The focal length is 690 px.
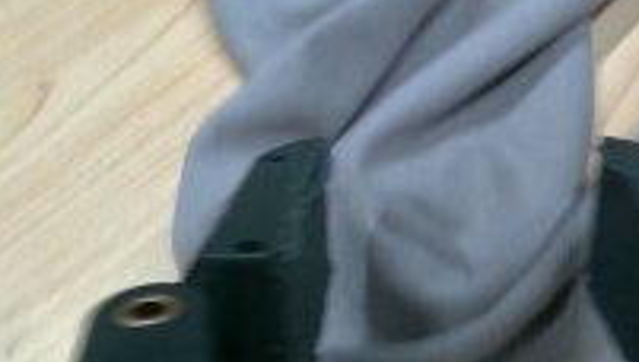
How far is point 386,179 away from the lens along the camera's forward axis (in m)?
0.192

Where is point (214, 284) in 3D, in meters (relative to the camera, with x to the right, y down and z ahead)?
(-0.012, 0.012, 0.080)

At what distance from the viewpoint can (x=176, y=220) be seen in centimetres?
19.7

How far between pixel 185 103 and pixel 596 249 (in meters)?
0.156

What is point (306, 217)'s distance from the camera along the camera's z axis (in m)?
0.091

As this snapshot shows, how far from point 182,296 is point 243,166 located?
4.91 inches

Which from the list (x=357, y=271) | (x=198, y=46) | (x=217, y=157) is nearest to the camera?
(x=357, y=271)

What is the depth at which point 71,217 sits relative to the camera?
0.209 metres

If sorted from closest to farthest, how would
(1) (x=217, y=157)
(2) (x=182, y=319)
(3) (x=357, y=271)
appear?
(2) (x=182, y=319), (3) (x=357, y=271), (1) (x=217, y=157)

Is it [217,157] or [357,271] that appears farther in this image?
[217,157]

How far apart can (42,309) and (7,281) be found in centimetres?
1.5

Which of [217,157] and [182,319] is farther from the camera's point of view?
[217,157]

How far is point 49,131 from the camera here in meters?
0.230

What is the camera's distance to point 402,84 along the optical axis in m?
0.212

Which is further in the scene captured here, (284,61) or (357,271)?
(284,61)

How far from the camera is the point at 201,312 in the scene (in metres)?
0.075

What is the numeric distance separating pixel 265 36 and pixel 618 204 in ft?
0.530

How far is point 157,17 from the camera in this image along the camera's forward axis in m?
0.255

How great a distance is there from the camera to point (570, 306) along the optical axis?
0.154 meters

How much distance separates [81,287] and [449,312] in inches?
3.97

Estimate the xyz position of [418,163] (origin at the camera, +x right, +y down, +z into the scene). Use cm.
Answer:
(2.8, -0.5, 19.4)

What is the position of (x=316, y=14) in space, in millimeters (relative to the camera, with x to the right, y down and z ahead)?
(0, -55, 233)

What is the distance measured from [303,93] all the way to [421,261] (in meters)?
0.066
